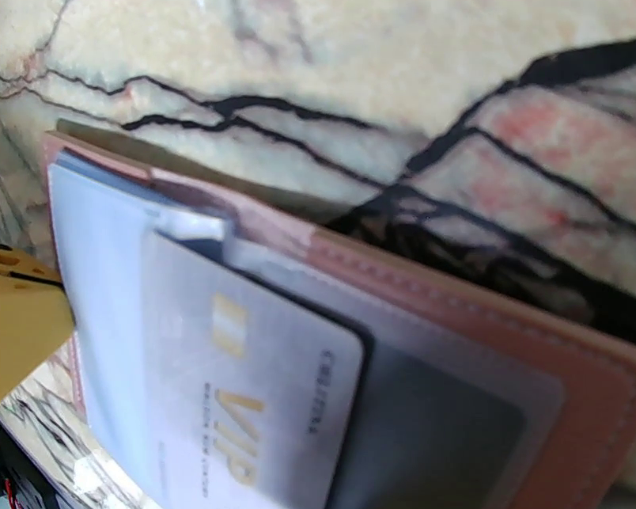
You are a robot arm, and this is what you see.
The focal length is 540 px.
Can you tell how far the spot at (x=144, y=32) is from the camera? About 10.6 centimetres.
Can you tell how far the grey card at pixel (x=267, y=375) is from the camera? About 9.5 centimetres.
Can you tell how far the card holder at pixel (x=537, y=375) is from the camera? About 6.6 centimetres.
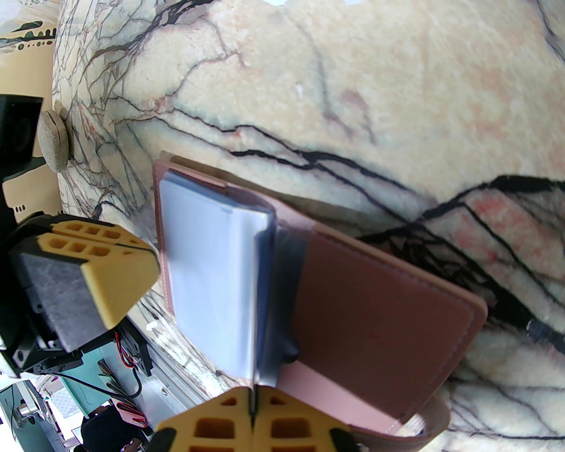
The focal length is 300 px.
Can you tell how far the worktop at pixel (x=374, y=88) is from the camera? About 7.0 centimetres.
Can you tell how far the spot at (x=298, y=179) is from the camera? About 9.7 centimetres.
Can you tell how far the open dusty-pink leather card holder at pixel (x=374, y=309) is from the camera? About 8.0 centimetres.
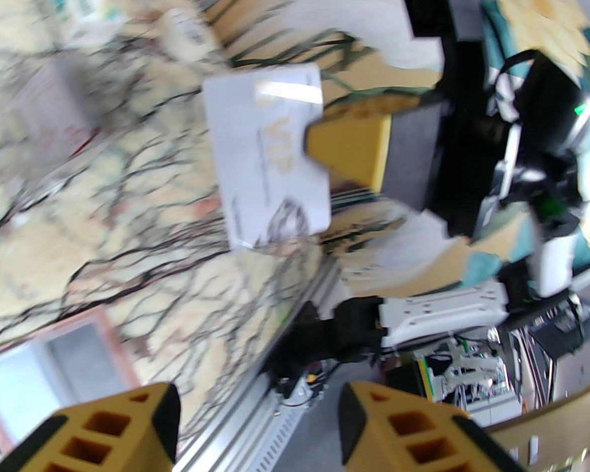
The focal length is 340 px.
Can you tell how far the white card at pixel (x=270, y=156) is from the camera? About 14.7 centimetres.
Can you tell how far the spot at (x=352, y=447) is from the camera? About 7.7 centimetres.
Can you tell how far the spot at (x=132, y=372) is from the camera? About 25.8 centimetres.
